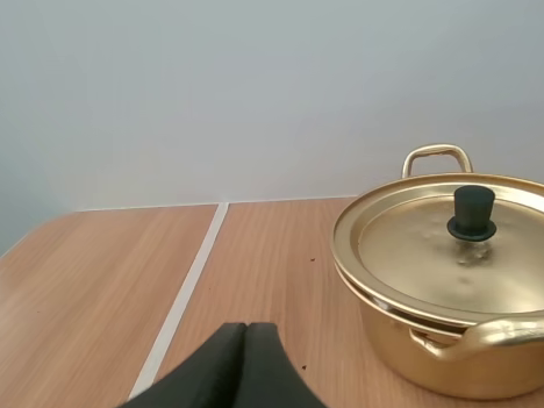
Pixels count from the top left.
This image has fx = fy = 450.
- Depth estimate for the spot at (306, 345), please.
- 0.303 m
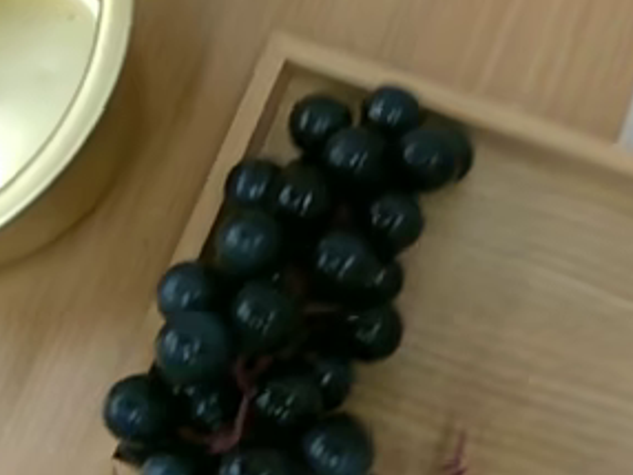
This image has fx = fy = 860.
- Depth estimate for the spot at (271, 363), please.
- 0.249 m
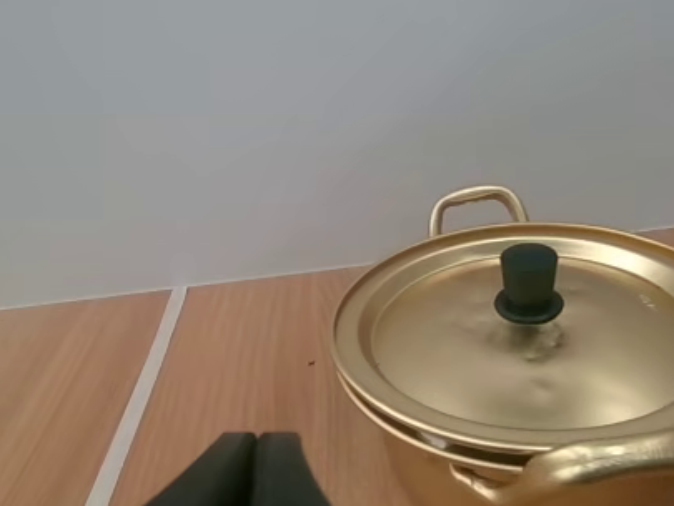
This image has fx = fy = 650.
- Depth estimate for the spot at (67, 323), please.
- 0.473 m
